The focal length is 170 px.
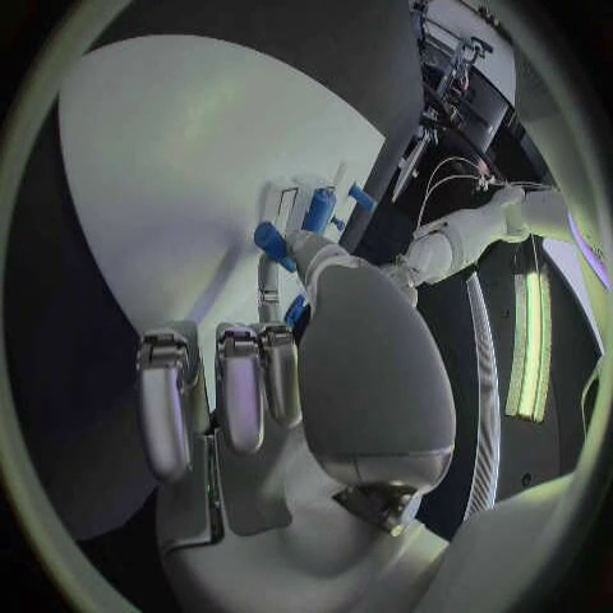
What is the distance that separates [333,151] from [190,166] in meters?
0.141

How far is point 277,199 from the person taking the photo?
117mm

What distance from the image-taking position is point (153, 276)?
7.5 cm

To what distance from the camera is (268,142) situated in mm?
89

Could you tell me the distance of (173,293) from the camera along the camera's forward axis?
9.3 cm

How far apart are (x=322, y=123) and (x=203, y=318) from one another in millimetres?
164

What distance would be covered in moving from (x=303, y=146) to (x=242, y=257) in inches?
3.44

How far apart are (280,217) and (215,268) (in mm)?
59

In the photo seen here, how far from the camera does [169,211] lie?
65 millimetres

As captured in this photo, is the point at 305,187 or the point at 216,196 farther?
the point at 305,187

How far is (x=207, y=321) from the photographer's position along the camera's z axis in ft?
0.452

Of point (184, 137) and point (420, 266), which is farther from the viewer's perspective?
point (420, 266)

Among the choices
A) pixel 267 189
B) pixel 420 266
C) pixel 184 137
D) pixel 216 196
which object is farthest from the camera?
pixel 420 266

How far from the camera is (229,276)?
0.134m

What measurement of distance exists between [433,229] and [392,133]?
20.8cm

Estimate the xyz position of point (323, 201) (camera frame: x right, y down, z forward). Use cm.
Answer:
(1.8, -7.2, 13.8)

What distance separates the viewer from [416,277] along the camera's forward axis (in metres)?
0.343

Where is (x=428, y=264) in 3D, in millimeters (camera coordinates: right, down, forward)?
(281, -72, 324)

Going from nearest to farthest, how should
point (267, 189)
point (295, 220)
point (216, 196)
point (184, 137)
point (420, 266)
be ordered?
point (184, 137) → point (216, 196) → point (267, 189) → point (295, 220) → point (420, 266)

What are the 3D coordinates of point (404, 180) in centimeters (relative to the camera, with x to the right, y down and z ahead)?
(98.5, -97.4, 135.1)

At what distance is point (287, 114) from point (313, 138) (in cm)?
3.8

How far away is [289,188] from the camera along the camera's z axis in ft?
0.375

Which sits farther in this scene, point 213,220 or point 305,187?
point 305,187
